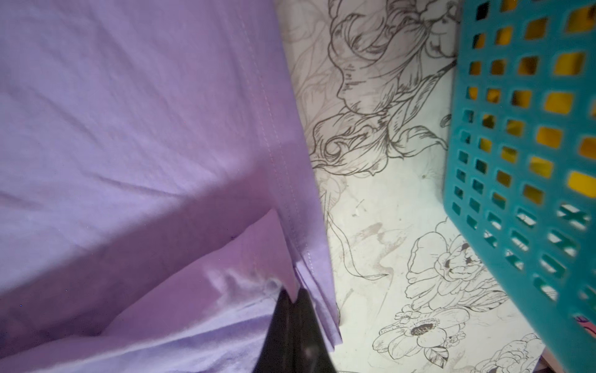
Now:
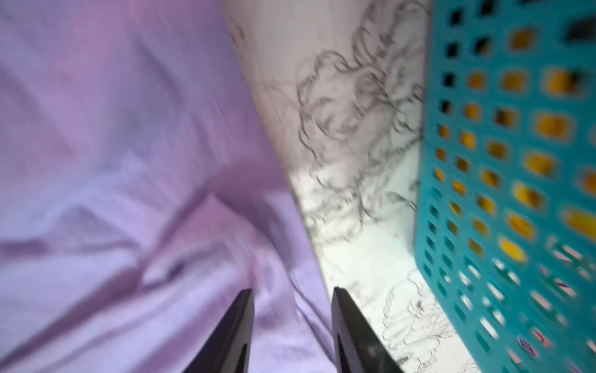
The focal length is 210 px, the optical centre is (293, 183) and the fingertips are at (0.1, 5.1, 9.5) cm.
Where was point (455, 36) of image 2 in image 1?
out of view
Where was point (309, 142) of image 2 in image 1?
[338, 61]
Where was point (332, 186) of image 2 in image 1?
[359, 111]
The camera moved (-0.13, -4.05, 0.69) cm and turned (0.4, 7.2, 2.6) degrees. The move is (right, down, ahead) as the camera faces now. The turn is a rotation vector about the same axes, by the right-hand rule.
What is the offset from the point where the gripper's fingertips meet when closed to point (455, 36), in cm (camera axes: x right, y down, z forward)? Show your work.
Same point in image 1: out of view, so can't triangulate
Estimated depth ~ 8.4 cm
Right of the camera ~ 6.5 cm
Down from the camera ~ -5.5 cm
From the fingertips = (right, down, depth) - fingertips = (6.5, -5.5, 8.4) - (0.1, 5.1, 9.5) = (6.4, -10.6, -1.1) cm
If I closed now, would that point be between the fingertips? no
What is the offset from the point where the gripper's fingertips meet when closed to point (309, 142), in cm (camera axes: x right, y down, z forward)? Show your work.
Same point in image 1: (338, 61)
Lens distortion: small
Without the rotation = (338, 61) rotated by (-0.4, -7.2, -2.6) degrees = (305, 64)
Shift in y = 64 - 142 = -78 px
Pixels from centre = 64 - 183 = -119 px
Depth = (focal length * move down - pixels from centre * move ahead) / shift = (210 * (-4.05) - (-119) * 0.69) / (-78) = (-850.5 - (-82.11)) / (-78) = -768.39 / (-78) = 9.9 cm
Right of the camera = (x - centre x) * depth / focal length = (309 - 293) * 9.9 / 210 = 0.8 cm
Down from the camera = (y - centre y) * depth / focal length = (142 - 183) * 9.9 / 210 = -1.9 cm
From the fingertips = (right, down, depth) - fingertips = (0.8, -1.9, 9.9) - (0.1, 5.1, 9.5) = (0.7, -7.0, 0.4) cm
If I closed now, would that point be between the fingertips? no
